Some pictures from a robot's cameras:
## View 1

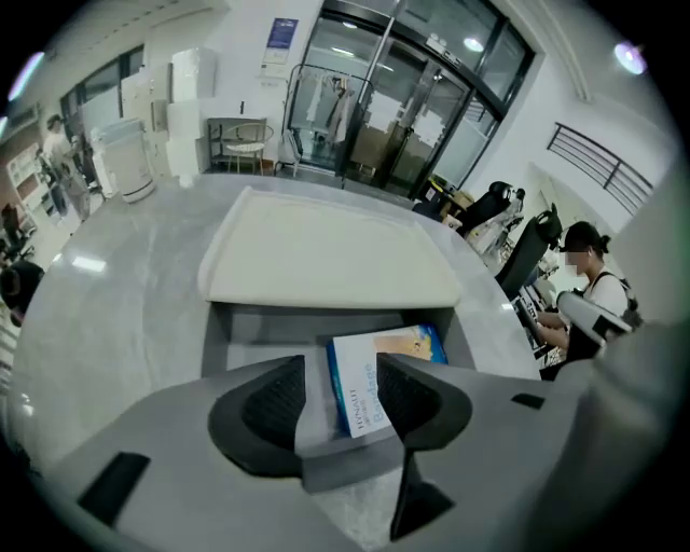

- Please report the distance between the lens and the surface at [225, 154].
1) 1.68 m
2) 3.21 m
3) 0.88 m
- 1
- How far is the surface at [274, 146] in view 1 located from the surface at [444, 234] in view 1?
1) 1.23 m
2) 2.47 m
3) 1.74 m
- 2
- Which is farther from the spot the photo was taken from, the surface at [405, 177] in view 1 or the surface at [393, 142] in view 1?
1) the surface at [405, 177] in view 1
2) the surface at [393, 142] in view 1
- 1
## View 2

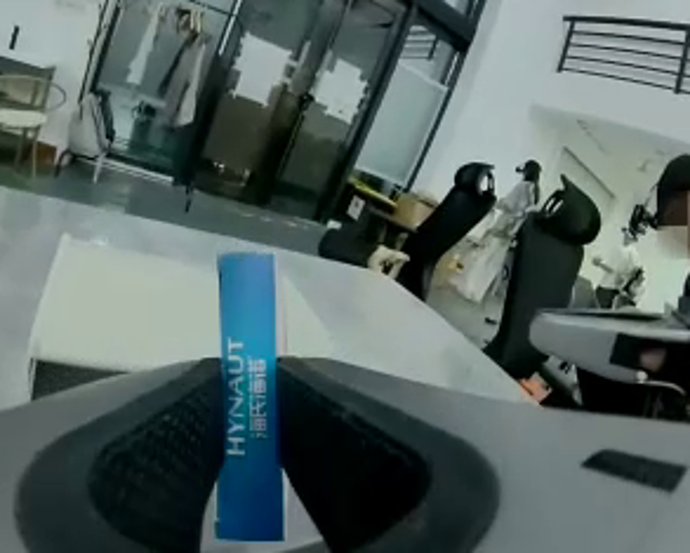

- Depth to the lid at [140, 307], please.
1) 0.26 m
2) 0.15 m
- 1
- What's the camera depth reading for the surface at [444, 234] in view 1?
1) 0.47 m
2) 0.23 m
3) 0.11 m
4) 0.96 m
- 1
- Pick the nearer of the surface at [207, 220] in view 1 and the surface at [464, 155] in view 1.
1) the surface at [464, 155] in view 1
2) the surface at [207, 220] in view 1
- 2
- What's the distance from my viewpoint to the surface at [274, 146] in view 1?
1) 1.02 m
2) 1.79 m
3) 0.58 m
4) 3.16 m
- 2
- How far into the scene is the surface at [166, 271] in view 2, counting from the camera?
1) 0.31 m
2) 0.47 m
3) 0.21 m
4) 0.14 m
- 1
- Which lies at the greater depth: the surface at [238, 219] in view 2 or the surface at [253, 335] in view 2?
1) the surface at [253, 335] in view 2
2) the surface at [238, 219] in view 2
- 2
